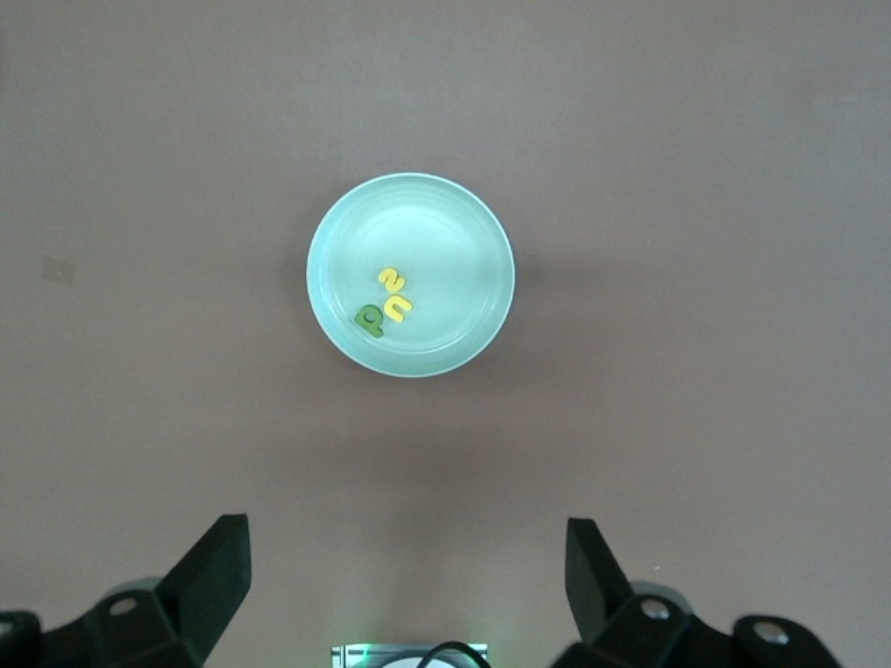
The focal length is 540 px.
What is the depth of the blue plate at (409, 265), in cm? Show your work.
True size ≈ 19.6 cm
Edge pixels: (308, 274), (514, 274)
Apparent size = 514 − 308 = 206 px
Distance = focal length × true size / apparent size = 540 × 19.6 / 206 = 51.4 cm
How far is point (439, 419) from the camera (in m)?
0.580
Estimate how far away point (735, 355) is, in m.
0.567
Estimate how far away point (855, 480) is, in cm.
60.9
